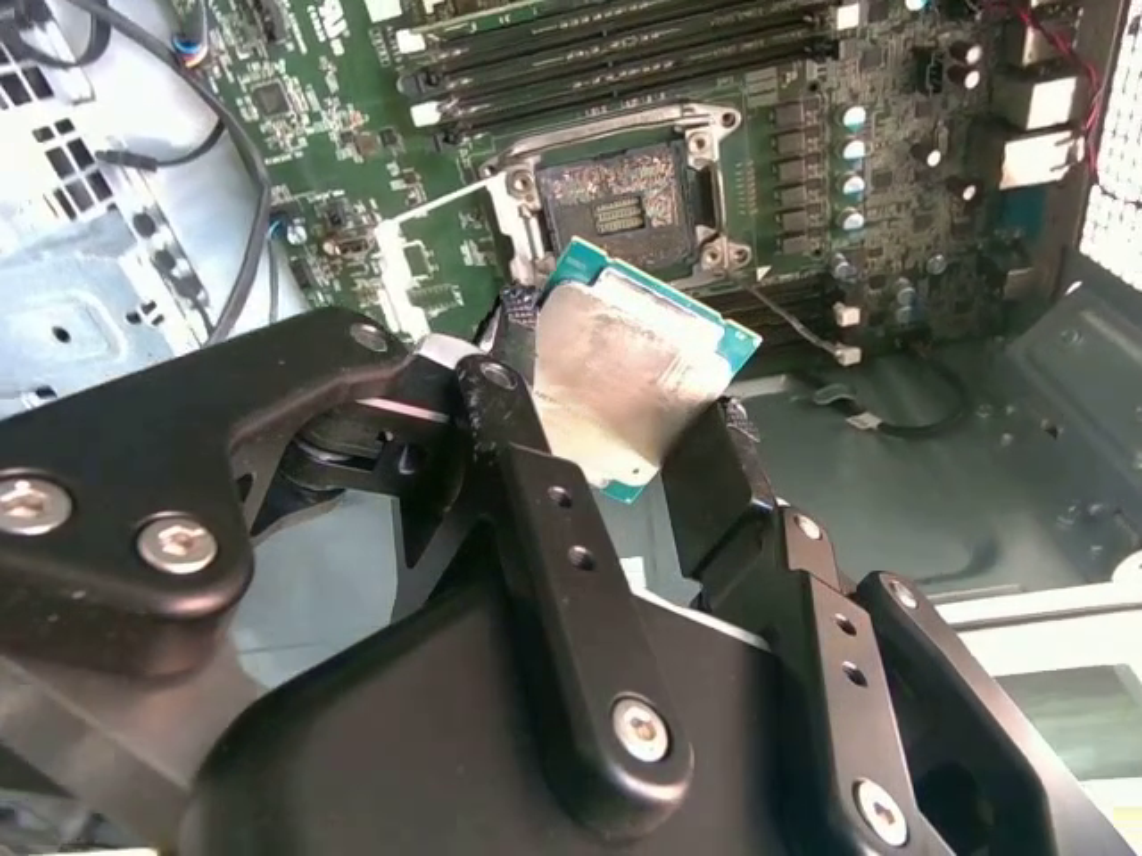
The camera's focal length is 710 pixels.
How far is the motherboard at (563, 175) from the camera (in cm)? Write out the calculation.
True span: about 29.7 cm
Endpoints: (272, 175), (1062, 175)
Apparent span = 1062 - 272 = 790 px
Depth = focal length * true span / apparent span = 710 * 29.7 / 790 = 26.7 cm
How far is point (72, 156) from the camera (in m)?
0.275
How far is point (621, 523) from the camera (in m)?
0.279
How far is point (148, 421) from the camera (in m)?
0.071
